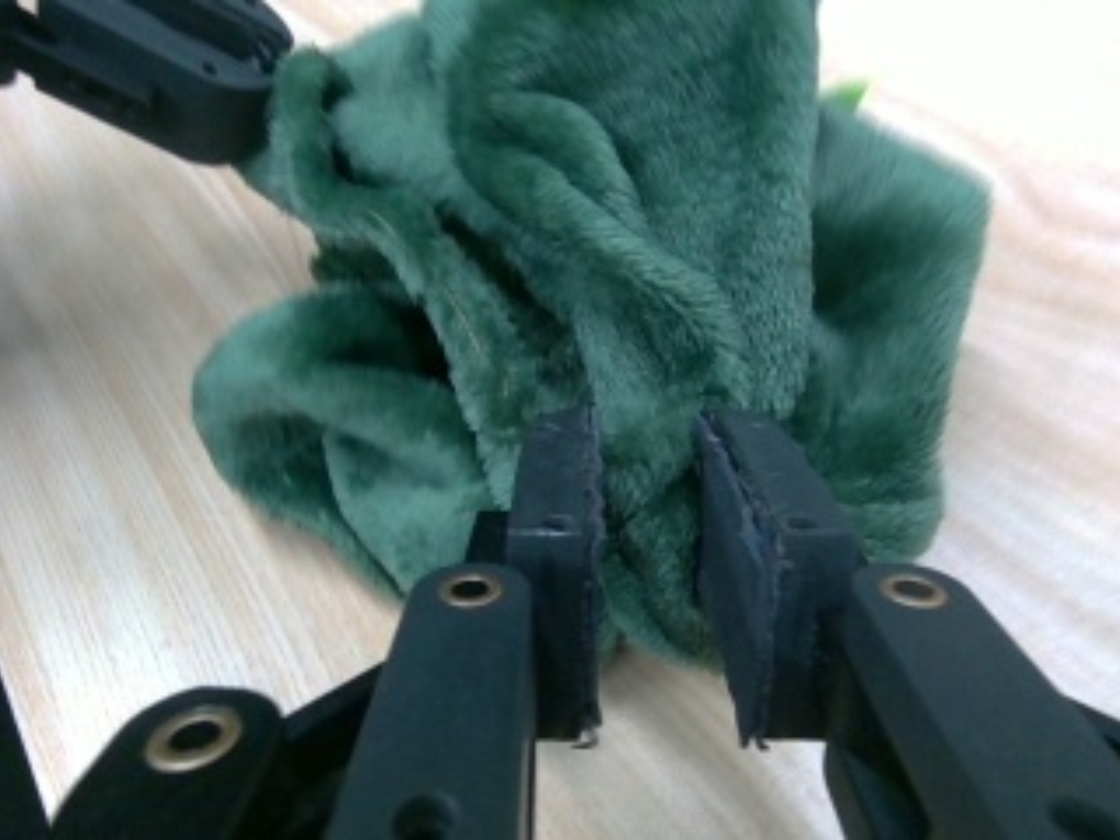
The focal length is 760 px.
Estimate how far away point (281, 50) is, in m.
0.162
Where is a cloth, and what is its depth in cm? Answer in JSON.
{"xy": [628, 232], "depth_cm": 11.2}
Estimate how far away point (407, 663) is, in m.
0.060
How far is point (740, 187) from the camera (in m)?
0.124
